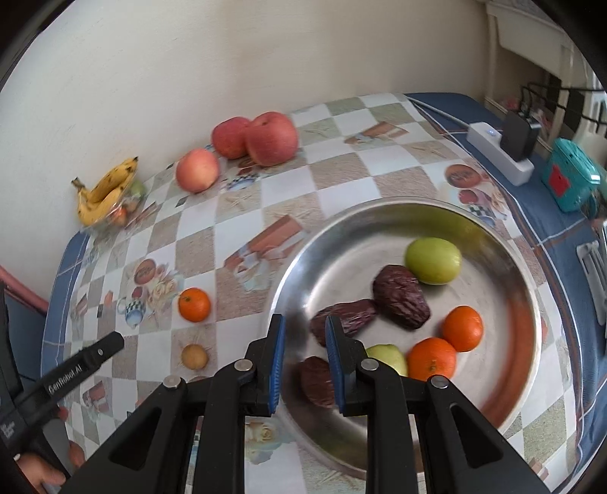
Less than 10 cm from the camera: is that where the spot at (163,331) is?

no

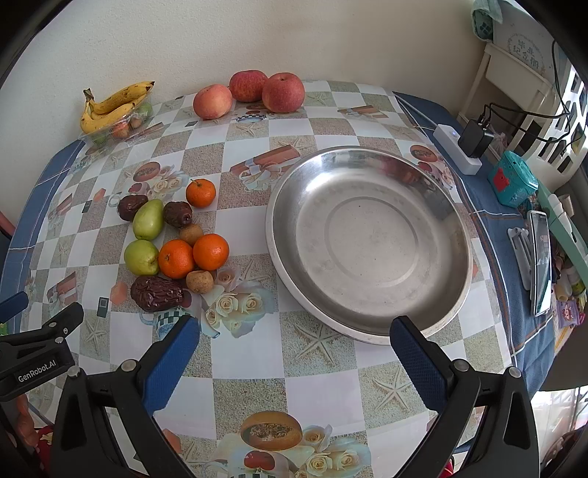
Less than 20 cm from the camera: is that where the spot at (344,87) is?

no

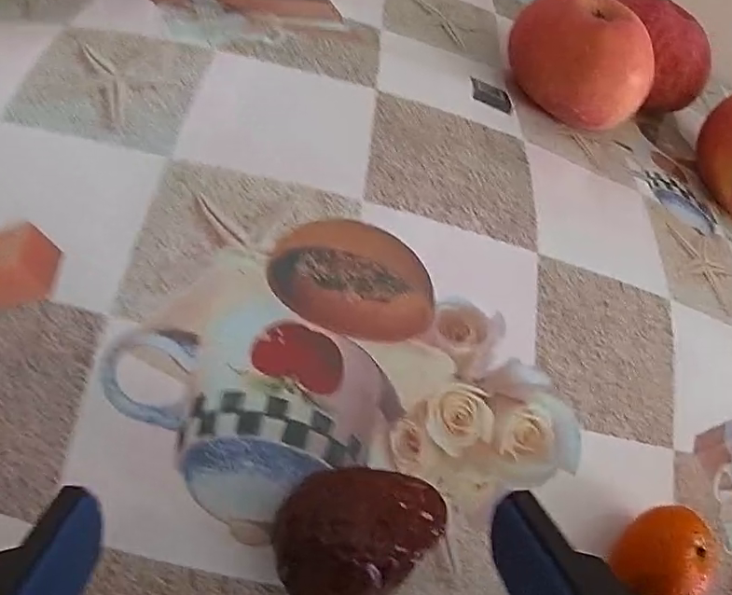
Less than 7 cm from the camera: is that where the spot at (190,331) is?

no

